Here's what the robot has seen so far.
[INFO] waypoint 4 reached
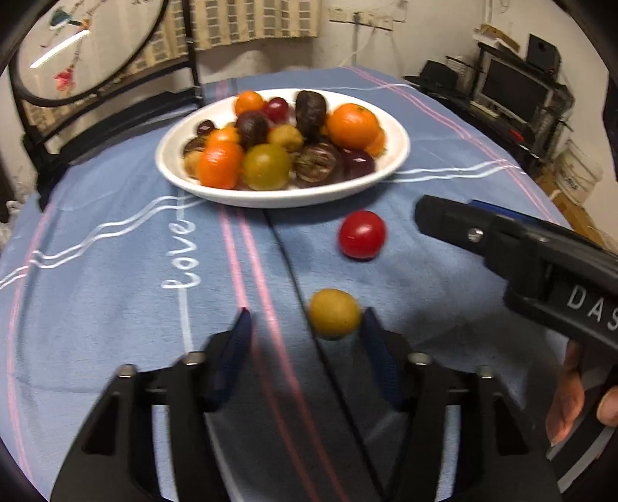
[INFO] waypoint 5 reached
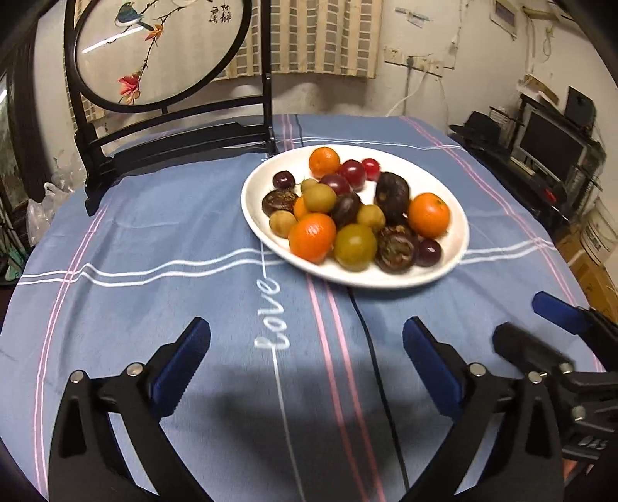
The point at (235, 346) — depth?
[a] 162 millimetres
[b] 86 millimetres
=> a
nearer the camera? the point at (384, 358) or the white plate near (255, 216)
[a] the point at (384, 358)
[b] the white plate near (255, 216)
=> a
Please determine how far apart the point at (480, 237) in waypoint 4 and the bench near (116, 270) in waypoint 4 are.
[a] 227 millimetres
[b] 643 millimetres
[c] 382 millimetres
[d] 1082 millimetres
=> a
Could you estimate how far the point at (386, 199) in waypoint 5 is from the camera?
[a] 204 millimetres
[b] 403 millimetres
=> a
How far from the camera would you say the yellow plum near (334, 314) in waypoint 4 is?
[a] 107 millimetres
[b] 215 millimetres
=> a
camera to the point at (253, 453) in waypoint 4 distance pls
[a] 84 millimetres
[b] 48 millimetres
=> a
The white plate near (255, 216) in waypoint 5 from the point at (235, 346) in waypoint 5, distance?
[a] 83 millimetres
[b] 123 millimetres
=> b
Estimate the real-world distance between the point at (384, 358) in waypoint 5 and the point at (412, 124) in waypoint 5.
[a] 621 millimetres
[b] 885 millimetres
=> a
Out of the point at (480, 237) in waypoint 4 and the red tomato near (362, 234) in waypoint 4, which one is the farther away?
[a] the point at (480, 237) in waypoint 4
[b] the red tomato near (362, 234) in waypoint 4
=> b
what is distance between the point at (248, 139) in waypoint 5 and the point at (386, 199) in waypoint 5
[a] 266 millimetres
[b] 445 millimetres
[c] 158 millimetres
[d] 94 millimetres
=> a
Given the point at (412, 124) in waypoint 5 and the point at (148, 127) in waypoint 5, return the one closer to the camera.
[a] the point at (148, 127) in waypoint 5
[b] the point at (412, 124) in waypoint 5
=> a
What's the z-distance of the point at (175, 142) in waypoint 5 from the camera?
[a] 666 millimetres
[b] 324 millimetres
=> b
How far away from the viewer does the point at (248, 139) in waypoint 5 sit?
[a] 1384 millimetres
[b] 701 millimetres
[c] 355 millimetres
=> c
